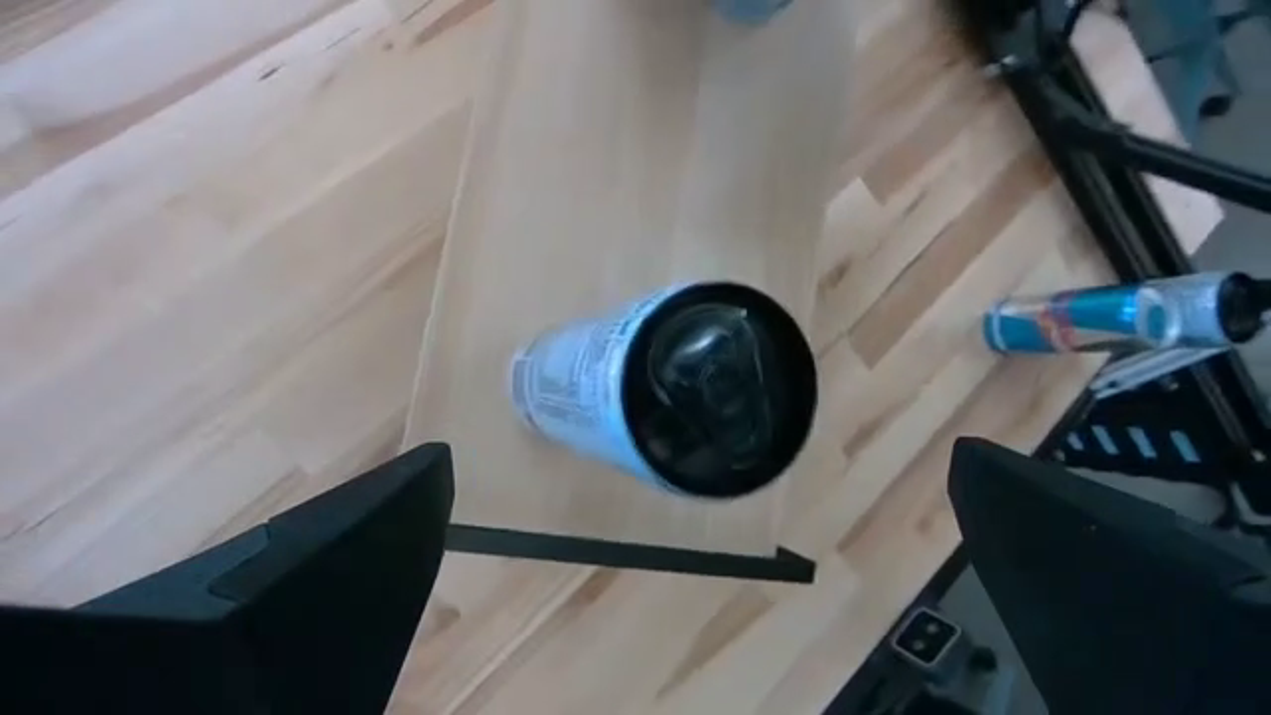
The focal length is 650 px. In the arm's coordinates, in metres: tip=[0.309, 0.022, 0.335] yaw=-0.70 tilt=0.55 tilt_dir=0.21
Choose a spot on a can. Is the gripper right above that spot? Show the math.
Can: at (668, 386)
Going straight down, the gripper lands at: (602, 454)
Gap right in the image: about 0.013 m
Gap up in the image: about 0.017 m
Image right, in the arm's axes = (cos(yaw), sin(yaw)) = (cos(-0.70), sin(-0.70)) = (0.765, -0.644)
Image up, in the arm's axes = (-sin(yaw), cos(yaw)) = (0.644, 0.765)
Move = gap right * image right + gap up * image up = 0.013 * (0.765, -0.644) + 0.017 * (0.644, 0.765) = (0.021, 0.005) m
New position = tip + move = (0.309, 0.022) + (0.021, 0.005) = (0.330, 0.027) m
Length of the move = sqrt(0.021^2 + 0.005^2) = 0.022 m
Lined up (within 0.02 m)? 0.022 >= 0.02, so no
